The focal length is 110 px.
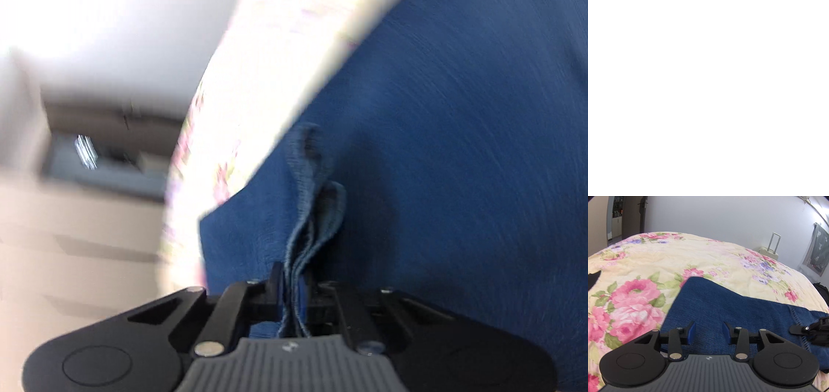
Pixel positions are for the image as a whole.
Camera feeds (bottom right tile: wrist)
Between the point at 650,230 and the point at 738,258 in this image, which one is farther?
the point at 650,230

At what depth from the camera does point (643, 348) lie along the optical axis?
61 mm

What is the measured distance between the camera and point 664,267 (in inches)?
14.17

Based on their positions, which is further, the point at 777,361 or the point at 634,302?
the point at 634,302

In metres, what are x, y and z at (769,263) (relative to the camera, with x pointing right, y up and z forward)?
(0.414, 0.219, 0.663)

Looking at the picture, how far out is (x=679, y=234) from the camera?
0.799 meters

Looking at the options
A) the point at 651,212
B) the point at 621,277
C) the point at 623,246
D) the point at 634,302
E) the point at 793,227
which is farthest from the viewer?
the point at 651,212

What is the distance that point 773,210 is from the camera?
126.8 cm

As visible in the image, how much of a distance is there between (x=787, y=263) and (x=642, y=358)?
246.0 cm

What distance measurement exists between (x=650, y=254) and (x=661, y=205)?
207.7 centimetres

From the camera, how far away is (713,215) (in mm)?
1584

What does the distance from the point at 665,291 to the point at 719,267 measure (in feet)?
0.820

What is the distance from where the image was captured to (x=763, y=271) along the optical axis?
1.693 ft

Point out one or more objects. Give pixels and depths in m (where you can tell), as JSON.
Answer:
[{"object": "floral bedspread", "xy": [663, 259], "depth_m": 0.404}, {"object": "dark bag", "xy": [822, 290]}, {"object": "cream suitcase", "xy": [770, 251], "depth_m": 1.639}, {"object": "doorway", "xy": [616, 217]}]

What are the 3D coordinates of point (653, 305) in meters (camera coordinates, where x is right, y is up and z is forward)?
(-0.126, -0.023, 0.230)

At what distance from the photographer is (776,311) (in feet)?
0.911

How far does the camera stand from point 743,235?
5.528ft

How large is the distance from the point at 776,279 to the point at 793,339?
36.8 centimetres
